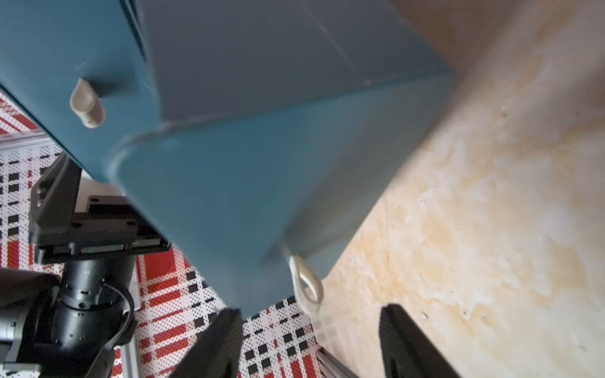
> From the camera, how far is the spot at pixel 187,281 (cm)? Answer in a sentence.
The spot at pixel 187,281 sits 73.6 cm from the camera.
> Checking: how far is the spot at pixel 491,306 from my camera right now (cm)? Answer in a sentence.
The distance between the lens and the spot at pixel 491,306 is 15.8 cm.
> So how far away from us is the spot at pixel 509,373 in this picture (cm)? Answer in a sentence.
The distance between the lens and the spot at pixel 509,373 is 15.8 cm.
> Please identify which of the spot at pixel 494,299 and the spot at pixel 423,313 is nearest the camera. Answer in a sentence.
Depth-wise, of the spot at pixel 494,299 and the spot at pixel 423,313, the nearer is the spot at pixel 494,299.
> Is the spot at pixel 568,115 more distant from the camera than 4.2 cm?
Yes.
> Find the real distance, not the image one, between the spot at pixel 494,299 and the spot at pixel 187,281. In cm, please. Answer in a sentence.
The real-world distance between the spot at pixel 494,299 and the spot at pixel 187,281 is approximately 73.6 cm.
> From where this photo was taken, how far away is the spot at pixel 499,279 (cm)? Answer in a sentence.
The picture puts the spot at pixel 499,279 at a depth of 14.8 cm.
